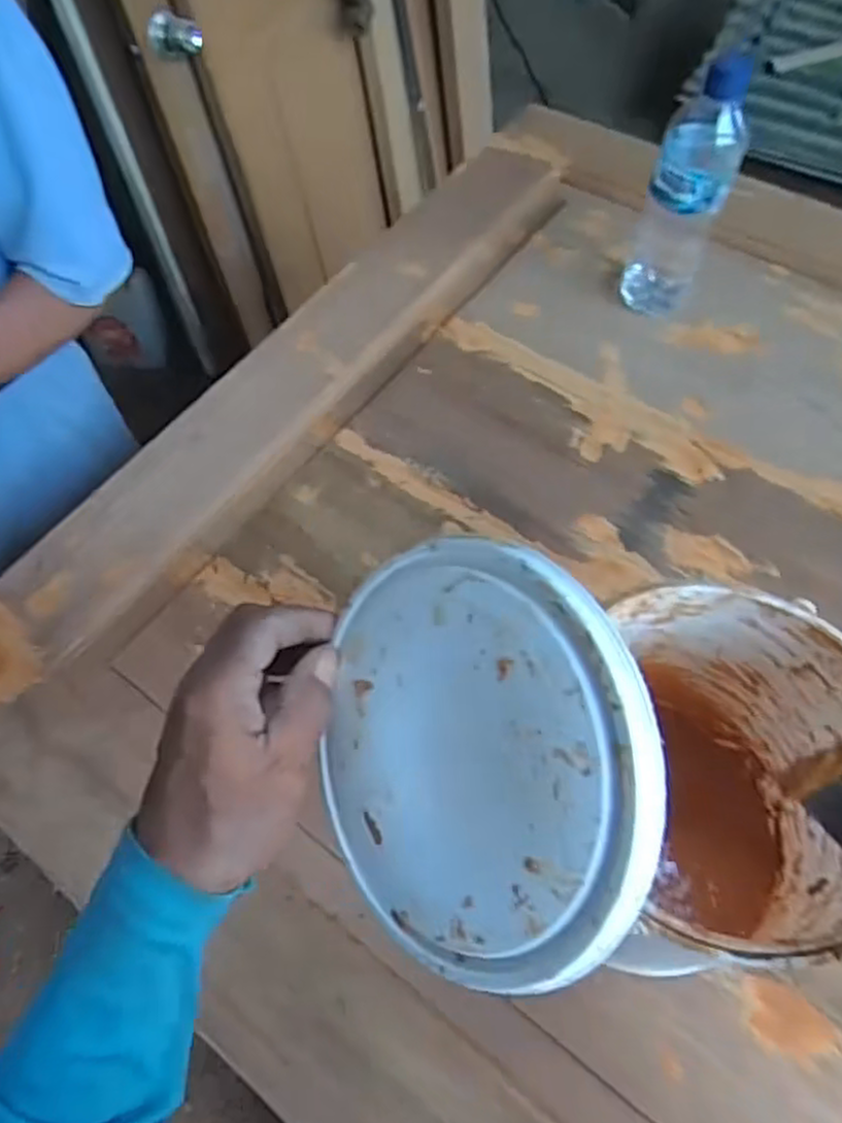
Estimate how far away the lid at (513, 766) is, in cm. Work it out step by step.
Endpoints: (496, 541), (496, 996)
Actual span ≈ 18.2 cm
Apparent span = 996 - 541 = 455 px
Focal length ≈ 750 px
Distance from the camera = focal length · actual span / apparent span = 750 · 18.2 / 455 = 30.0 cm
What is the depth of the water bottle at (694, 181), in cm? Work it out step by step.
Endpoints: (740, 49), (643, 313)
Actual span ≈ 25.7 cm
Apparent span = √((740 - 643)² + (313 - 49)²) = 281 px
Distance from the camera = focal length · actual span / apparent span = 750 · 25.7 / 281 = 68.6 cm
